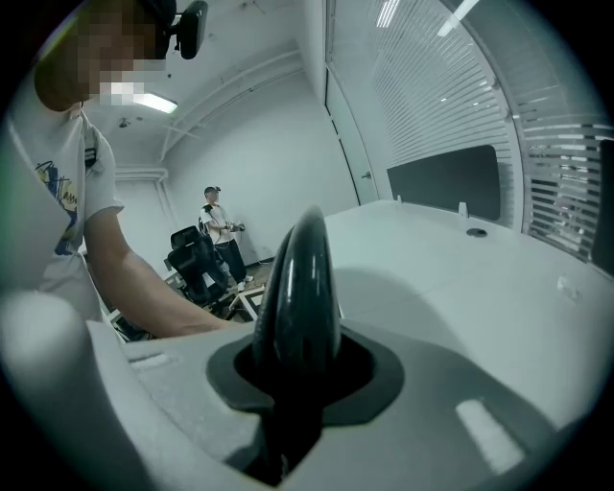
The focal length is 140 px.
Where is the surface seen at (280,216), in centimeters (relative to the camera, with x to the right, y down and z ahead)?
(-50.9, -55.6, 256.9)

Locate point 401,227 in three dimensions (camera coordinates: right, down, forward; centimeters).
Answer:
(37.3, -7.6, 52.0)

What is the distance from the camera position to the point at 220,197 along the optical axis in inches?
99.29

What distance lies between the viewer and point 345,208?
7.735 feet

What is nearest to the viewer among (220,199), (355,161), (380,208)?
(380,208)

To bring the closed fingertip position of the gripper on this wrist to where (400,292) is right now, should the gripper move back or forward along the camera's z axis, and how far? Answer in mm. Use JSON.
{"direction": "forward", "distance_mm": 142}

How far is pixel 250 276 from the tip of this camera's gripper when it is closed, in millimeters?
2736

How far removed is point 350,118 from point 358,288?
1.673 meters

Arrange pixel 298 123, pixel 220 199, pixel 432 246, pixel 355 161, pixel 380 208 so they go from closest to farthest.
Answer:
pixel 432 246, pixel 380 208, pixel 355 161, pixel 298 123, pixel 220 199

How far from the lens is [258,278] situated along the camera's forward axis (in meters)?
2.423

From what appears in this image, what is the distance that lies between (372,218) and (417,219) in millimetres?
280

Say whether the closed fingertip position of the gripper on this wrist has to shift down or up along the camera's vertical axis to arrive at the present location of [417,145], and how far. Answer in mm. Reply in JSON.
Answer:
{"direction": "up", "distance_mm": 561}

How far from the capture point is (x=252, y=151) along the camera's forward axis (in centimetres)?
222.0

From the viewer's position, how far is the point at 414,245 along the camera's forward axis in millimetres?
375

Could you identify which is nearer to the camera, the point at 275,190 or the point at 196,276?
the point at 196,276

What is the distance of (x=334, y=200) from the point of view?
2.346 metres

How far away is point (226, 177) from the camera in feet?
7.850

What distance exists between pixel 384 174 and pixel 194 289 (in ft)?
7.296

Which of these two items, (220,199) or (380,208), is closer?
(380,208)

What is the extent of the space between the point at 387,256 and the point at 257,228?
2.638m

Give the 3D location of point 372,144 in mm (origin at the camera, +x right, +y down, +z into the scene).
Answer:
(537, -859, 1003)

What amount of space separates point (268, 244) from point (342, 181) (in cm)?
177.9

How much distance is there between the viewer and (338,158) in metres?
2.103

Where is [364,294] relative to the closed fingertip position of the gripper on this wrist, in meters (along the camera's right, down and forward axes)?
(0.125, 0.049, 0.181)

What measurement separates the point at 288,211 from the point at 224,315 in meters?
1.913

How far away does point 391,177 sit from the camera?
0.876 m

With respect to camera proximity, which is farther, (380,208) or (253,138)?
(253,138)
